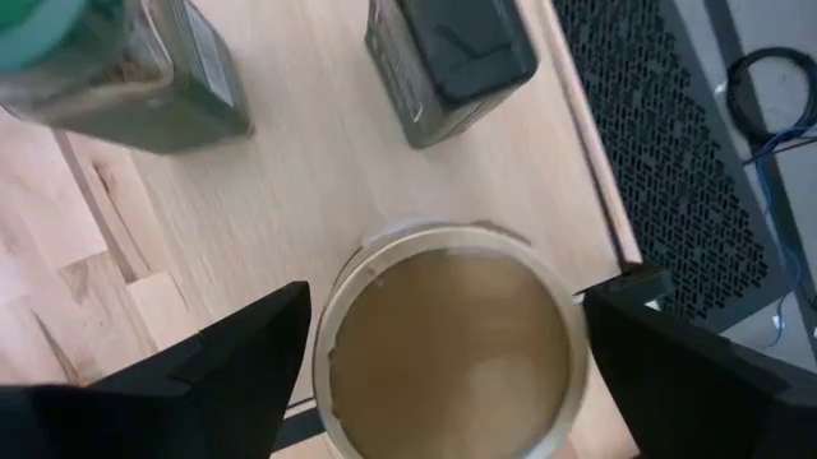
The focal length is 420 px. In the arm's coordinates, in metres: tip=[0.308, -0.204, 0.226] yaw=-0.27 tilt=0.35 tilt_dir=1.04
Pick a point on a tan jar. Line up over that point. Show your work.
Tan jar: at (449, 343)
Going straight down, the gripper lands at: (451, 303)
Error right in the picture ≈ -0.004 m
Error up in the picture ≈ -0.004 m
Picture right, in the arm's axes = (cos(yaw), sin(yaw)) = (cos(-0.27), sin(-0.27)) = (0.964, -0.267)
Picture up, in the arm's axes = (-sin(yaw), cos(yaw)) = (0.267, 0.964)
Move = error right × picture right + error up × picture up = -0.004 × (0.964, -0.267) + (-0.004) × (0.267, 0.964) = (-0.005, -0.003) m
Target = tip + move = (0.308, -0.204) + (-0.005, -0.003) = (0.303, -0.207) m
Length of the move = √((-0.005)² + (-0.003)²) = 0.006 m
Lined up before moving (within 0.02 m)? 0.006 < 0.02, so yes
